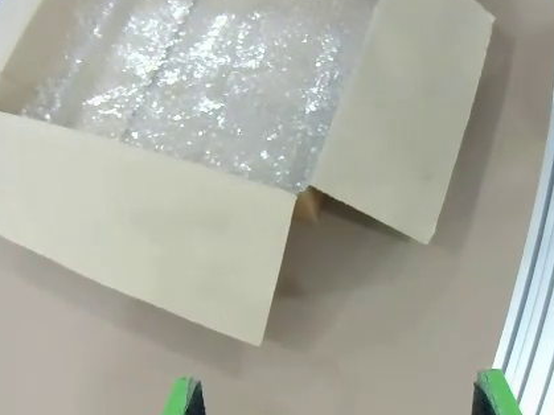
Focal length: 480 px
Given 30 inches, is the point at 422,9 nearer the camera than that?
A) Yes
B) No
A

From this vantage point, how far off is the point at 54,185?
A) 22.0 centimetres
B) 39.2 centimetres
B

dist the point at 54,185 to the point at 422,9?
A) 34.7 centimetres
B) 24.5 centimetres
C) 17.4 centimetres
A

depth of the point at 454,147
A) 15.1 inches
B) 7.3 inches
A

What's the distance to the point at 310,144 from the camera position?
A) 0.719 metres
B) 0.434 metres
B

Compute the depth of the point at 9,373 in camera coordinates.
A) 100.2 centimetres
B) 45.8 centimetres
B

